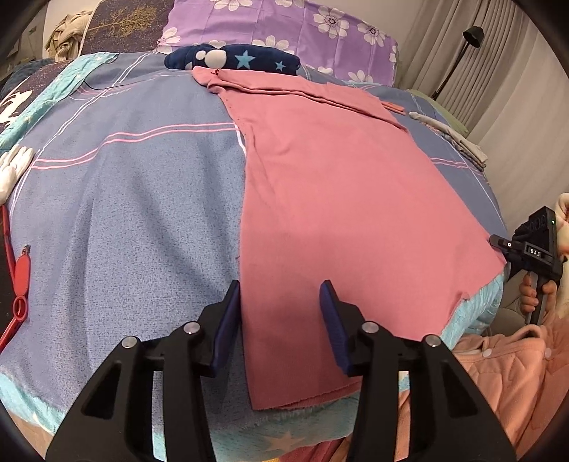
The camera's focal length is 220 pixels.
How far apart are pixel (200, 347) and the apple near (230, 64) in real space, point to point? The camera can't see the apple from here.
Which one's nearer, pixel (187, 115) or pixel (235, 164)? Pixel (187, 115) and pixel (235, 164) differ in depth, and the closer of them is pixel (235, 164).
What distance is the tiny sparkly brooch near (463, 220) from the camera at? The camera can't see the tiny sparkly brooch from here.
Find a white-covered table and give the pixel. There isn't a white-covered table in this view.
